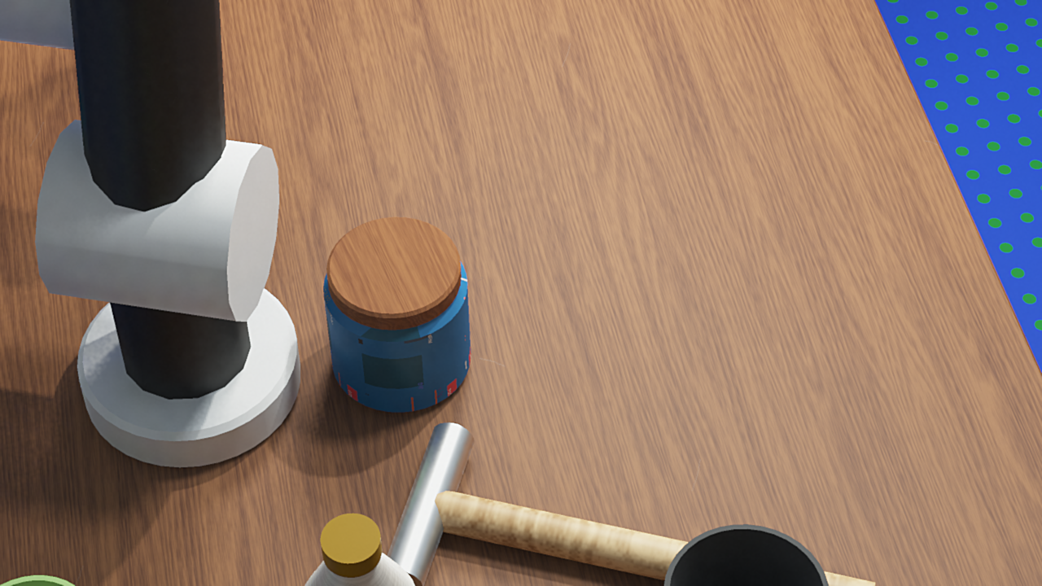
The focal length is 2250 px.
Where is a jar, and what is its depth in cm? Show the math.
Pixel: (397, 314)
Edges: (388, 217), (407, 411)
Apparent size = sqrt((407 - 388)**2 + (411 - 217)**2) = 195 px
Actual size ~ 12.2 cm
Distance = focal length * actual size / apparent size = 2250 * 12.2 / 195 = 140.8 cm
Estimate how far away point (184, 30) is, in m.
1.208
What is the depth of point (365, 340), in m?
1.361
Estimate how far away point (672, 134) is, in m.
1.573
